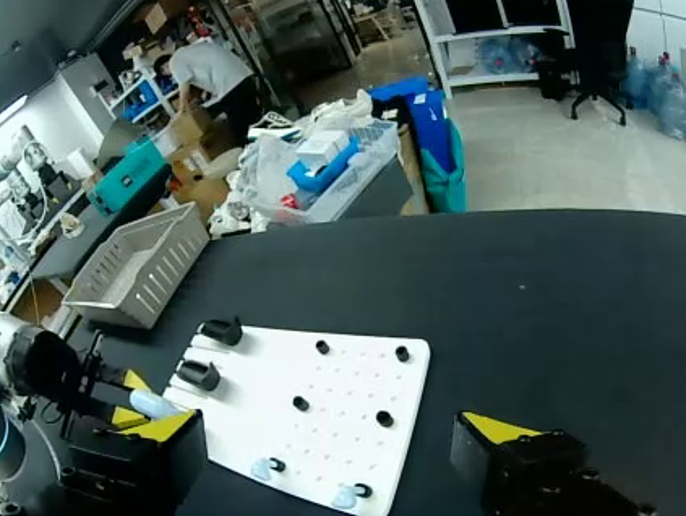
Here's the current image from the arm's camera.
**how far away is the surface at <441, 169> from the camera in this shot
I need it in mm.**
1280 mm.

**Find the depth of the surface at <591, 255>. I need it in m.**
0.29 m.

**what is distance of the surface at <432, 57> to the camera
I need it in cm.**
273 cm.

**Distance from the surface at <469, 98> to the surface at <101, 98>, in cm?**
483 cm.

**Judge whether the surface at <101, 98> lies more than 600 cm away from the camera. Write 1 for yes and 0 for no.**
0

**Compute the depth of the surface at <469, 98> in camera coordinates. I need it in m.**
2.59 m.

